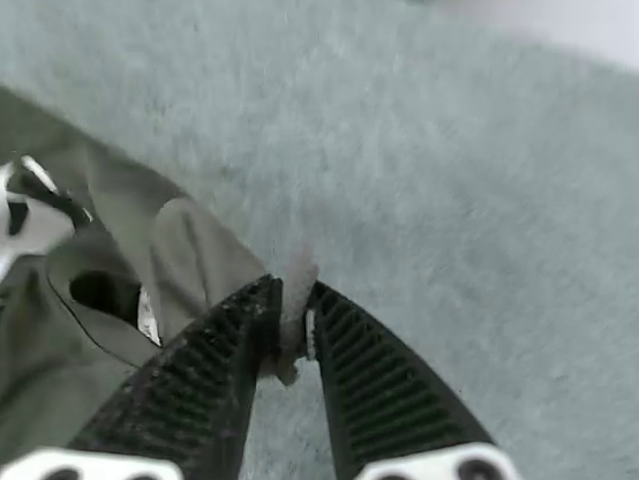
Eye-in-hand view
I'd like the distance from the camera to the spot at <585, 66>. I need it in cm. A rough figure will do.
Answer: Somewhere near 41 cm.
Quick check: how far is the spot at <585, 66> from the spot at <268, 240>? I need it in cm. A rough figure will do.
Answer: I get 29 cm.
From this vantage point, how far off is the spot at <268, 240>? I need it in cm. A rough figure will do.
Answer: About 31 cm.
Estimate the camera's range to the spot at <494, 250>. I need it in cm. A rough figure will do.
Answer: I'd say 36 cm.
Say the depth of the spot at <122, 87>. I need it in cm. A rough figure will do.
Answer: Somewhere near 30 cm.
